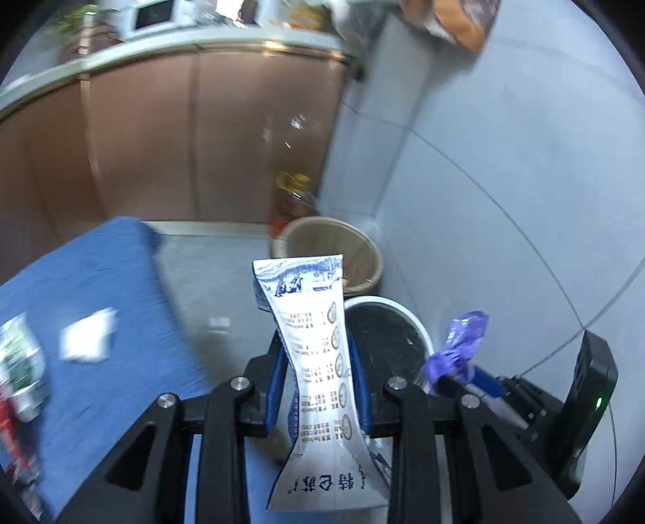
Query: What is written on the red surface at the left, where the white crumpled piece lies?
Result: That surface is blue, not red, and no writing is visible on it.
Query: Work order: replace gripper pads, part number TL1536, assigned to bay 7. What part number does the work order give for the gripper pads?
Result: TL1536
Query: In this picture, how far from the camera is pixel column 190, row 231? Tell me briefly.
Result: 90.2 centimetres, roughly.
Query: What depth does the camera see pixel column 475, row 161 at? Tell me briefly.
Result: 34.2 centimetres, roughly.
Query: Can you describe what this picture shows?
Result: A wide-angle view from above shows a black gripper holding a printed white wrapper over bins on a grey floor, with a blue surface and other wrappers to the left.
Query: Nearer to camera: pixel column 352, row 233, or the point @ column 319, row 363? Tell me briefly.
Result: The point @ column 319, row 363 is closer to the camera.
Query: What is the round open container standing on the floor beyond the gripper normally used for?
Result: Holding rubbish.
